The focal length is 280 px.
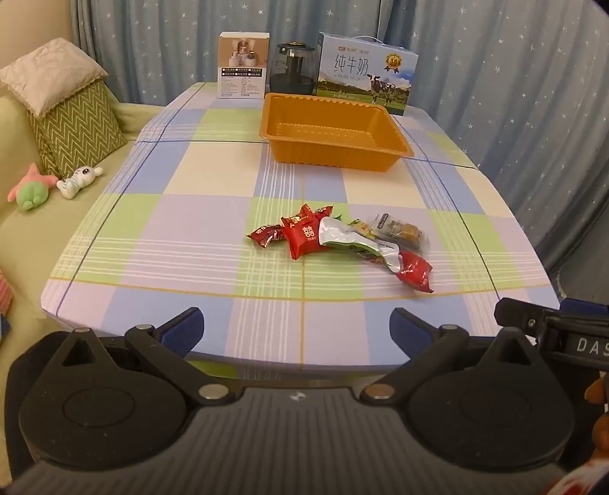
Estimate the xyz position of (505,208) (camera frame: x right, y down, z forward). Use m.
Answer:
(0.457, -0.071, 0.499)

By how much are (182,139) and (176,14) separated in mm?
841

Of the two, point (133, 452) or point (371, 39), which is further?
point (371, 39)

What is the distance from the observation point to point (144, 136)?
0.531m

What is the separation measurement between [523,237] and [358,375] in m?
0.454

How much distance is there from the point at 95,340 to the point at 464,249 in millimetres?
468

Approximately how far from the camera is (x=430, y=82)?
824 millimetres

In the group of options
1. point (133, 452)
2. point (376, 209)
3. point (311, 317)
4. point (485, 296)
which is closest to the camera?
point (133, 452)

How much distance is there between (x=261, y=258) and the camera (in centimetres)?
35.0

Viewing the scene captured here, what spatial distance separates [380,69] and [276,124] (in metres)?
0.362

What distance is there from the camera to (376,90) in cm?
70.9

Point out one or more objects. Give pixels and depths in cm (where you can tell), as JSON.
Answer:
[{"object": "silver-green pouch", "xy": [343, 238], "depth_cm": 34.9}, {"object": "white product box", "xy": [242, 65], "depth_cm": 64.4}, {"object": "dark glass jar", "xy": [293, 69]}, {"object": "milk carton box", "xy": [365, 72], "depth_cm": 67.1}, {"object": "orange plastic tray", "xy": [335, 133], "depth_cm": 59.4}, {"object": "brown biscuit", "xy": [400, 230], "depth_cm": 37.1}]

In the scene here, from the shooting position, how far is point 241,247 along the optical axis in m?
0.358

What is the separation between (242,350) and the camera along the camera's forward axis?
267 millimetres

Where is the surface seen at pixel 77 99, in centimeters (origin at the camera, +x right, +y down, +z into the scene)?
(-92.9, -60.2, 81.8)

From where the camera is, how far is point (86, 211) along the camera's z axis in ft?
2.630

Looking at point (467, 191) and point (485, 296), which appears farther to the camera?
point (467, 191)

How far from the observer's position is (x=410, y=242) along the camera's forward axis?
366mm
